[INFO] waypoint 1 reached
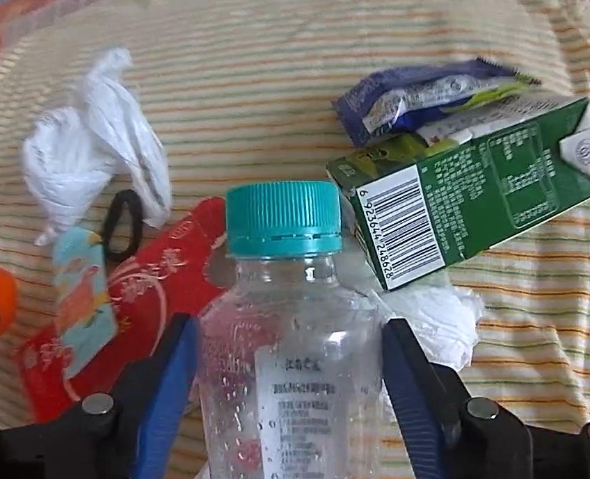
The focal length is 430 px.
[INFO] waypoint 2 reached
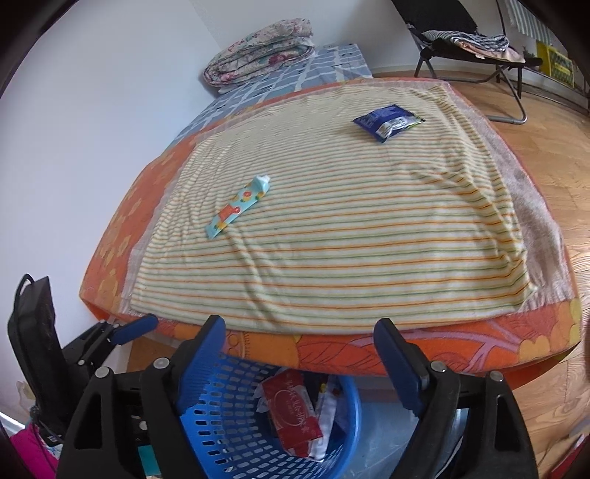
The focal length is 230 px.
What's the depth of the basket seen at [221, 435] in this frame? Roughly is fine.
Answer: ~26 centimetres
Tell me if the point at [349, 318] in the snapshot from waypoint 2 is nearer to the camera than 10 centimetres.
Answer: nope
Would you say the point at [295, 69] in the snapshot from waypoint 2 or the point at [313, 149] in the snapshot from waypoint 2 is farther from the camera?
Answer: the point at [295, 69] in the snapshot from waypoint 2
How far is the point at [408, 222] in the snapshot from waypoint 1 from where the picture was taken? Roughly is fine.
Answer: ~15 centimetres
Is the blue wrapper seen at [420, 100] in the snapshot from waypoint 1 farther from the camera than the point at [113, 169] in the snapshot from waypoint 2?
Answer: nope
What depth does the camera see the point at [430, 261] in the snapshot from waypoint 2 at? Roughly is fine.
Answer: ~17 centimetres
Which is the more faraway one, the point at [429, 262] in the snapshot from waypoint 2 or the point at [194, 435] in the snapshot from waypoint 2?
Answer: the point at [194, 435] in the snapshot from waypoint 2
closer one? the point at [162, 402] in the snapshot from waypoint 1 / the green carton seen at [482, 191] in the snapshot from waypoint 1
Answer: the point at [162, 402] in the snapshot from waypoint 1
